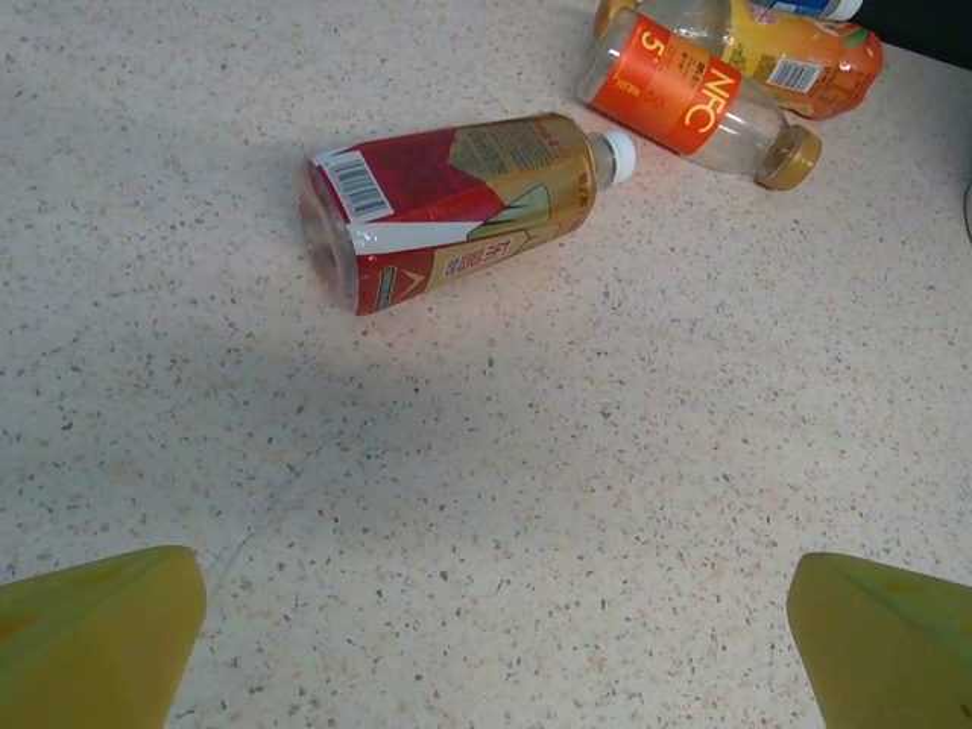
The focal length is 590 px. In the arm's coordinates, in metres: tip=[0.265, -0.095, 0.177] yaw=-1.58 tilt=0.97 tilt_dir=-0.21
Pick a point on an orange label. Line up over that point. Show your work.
Orange label: at (691, 91)
Going straight down, the gripper lands at: (380, 629)
Gap right in the picture: about 0.152 m
Gap up in the picture: about 0.296 m
Picture right, in the arm's axes = (cos(yaw), sin(yaw)) = (cos(-1.58), sin(-1.58)) = (-0.009, -1.000)
Picture up, in the arm's axes = (-sin(yaw), cos(yaw)) = (1.000, -0.009)
Move = gap right * picture right + gap up * picture up = 0.152 * (-0.009, -1.000) + 0.296 * (1.000, -0.009) = (0.295, -0.155) m
New position = tip + move = (0.265, -0.095) + (0.295, -0.155) = (0.560, -0.250) m
Length of the move = sqrt(0.295^2 + (-0.155)^2) = 0.333 m
Lined up before the move (within 0.02 m)? 0.333 >= 0.02, so no
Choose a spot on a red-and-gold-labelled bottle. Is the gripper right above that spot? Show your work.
Red-and-gold-labelled bottle: at (457, 205)
Going straight down, the gripper lands at: (380, 629)
Gap right in the picture: about 0.011 m
Gap up in the picture: about 0.167 m
Picture right, in the arm's axes = (cos(yaw), sin(yaw)) = (cos(-1.58), sin(-1.58)) = (-0.009, -1.000)
Picture up, in the arm's axes = (-sin(yaw), cos(yaw)) = (1.000, -0.009)
Move = gap right * picture right + gap up * picture up = 0.011 * (-0.009, -1.000) + 0.167 * (1.000, -0.009) = (0.167, -0.013) m
New position = tip + move = (0.265, -0.095) + (0.167, -0.013) = (0.432, -0.108) m
Length of the move = sqrt(0.167^2 + (-0.013)^2) = 0.168 m
Lined up (within 0.02 m)? 0.168 >= 0.02, so no
